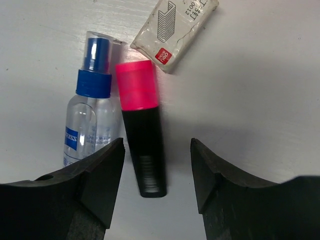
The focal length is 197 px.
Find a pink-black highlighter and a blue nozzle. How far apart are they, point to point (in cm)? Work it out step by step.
Pink-black highlighter: pixel (142, 130), depth ≈ 13.7 cm
Blue nozzle: pixel (90, 120), depth ≈ 13.0 cm
Offset across the image ≈ 3.5 cm
Depth offset = 13.7 - 13.0 = 0.7 cm
Straight-line distance = √(offset across the image² + depth offset²) = √(3.5² + 0.7²) = 3.6 cm
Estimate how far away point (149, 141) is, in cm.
13.9
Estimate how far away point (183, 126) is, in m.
0.150
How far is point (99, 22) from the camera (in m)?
0.139
